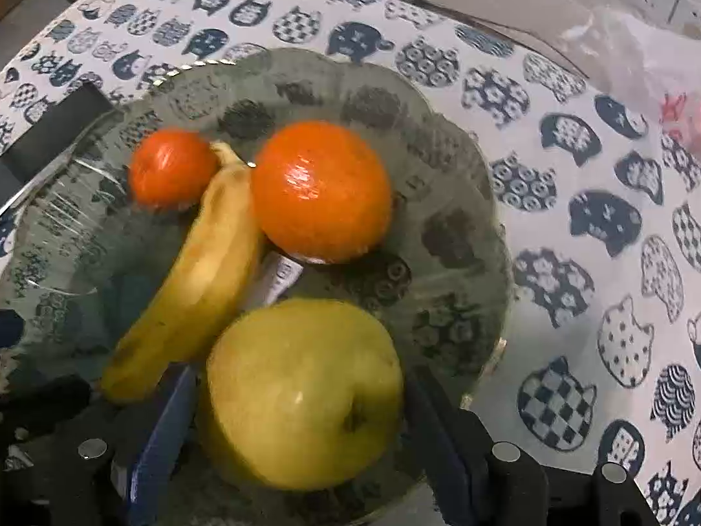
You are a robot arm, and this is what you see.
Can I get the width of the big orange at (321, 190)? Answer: about 2.3 inches
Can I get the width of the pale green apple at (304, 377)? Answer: about 2.1 inches
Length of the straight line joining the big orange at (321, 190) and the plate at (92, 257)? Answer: about 6.3 inches
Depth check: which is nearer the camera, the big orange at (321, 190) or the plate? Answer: the big orange
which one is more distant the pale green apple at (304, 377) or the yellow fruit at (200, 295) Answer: the yellow fruit
